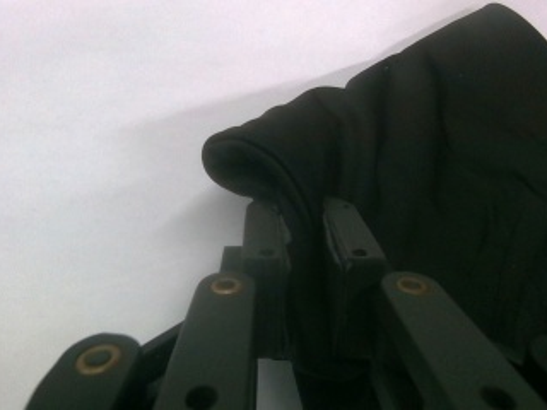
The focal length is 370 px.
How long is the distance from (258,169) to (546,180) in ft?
0.51

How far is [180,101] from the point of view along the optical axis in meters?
0.14

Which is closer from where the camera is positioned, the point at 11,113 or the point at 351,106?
the point at 11,113

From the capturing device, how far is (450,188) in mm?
166

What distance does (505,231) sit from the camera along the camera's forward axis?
168 millimetres

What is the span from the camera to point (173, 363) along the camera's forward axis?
2.07 inches

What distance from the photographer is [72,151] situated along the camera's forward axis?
0.411 ft

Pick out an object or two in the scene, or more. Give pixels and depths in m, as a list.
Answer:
- cloth (482,154): 0.175 m

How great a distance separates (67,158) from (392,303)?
11.3 centimetres

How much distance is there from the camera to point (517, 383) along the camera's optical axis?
2.00 inches

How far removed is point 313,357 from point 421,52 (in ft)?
0.51

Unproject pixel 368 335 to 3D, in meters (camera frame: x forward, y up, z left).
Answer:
(0.081, -0.028, -0.020)

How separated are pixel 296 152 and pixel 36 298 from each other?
9.2 centimetres

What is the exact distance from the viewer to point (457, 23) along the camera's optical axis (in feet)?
0.62

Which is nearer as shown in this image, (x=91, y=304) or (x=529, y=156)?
(x=91, y=304)

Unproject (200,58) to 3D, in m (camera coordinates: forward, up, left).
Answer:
(0.147, 0.058, 0.029)

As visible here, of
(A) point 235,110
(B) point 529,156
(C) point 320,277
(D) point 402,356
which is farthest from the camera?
(B) point 529,156

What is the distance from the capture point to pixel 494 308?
15.1cm
